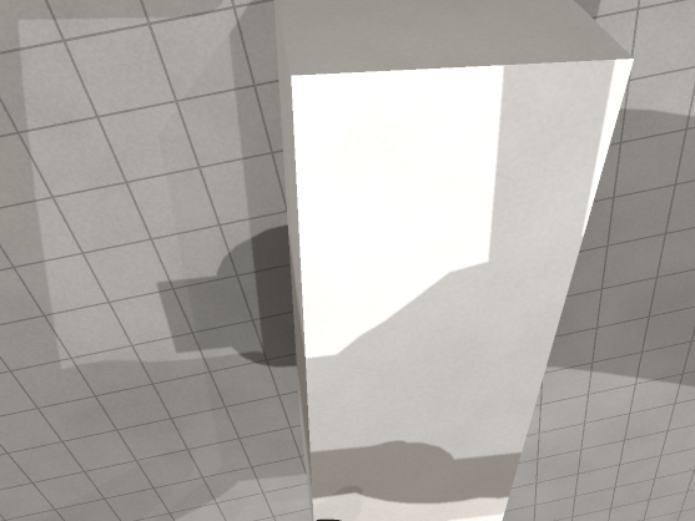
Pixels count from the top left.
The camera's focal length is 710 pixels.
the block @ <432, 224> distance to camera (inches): 4
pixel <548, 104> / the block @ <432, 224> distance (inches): 1
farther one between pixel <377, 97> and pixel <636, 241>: pixel <636, 241>
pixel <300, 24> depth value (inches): 4
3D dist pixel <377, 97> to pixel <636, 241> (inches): 4
